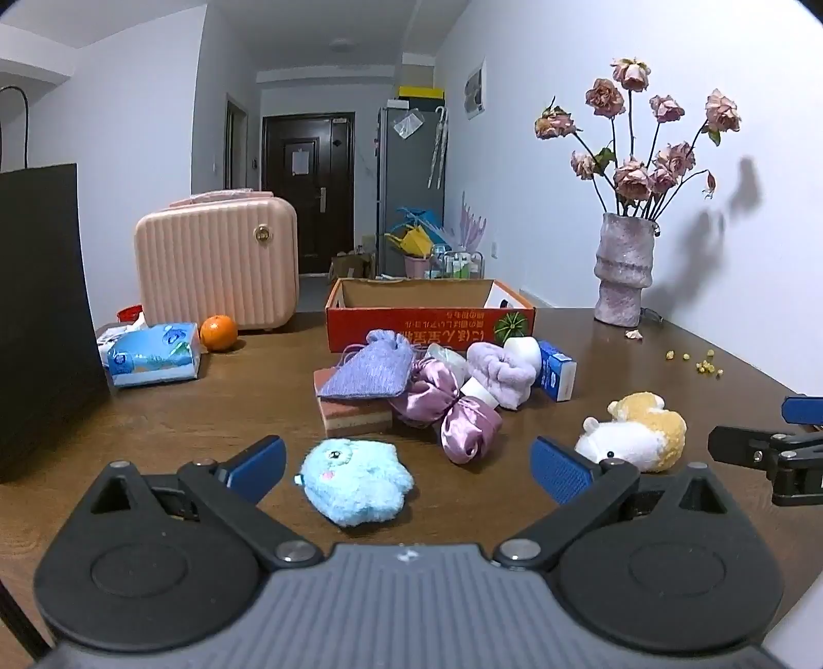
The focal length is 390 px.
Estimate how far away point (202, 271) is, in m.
0.589
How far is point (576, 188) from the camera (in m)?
1.222
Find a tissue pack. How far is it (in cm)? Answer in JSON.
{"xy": [161, 354], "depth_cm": 44.6}
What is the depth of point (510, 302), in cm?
69.9
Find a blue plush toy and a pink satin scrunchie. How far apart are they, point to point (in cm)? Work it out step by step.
Blue plush toy: pixel (353, 481), depth ≈ 26.7 cm
Pink satin scrunchie: pixel (469, 423), depth ≈ 33.1 cm
Offset across the image ≈ 9.9 cm
Depth offset = 33.1 - 26.7 = 6.4 cm
Straight-line distance = √(offset across the image² + depth offset²) = √(9.9² + 6.4²) = 11.8 cm
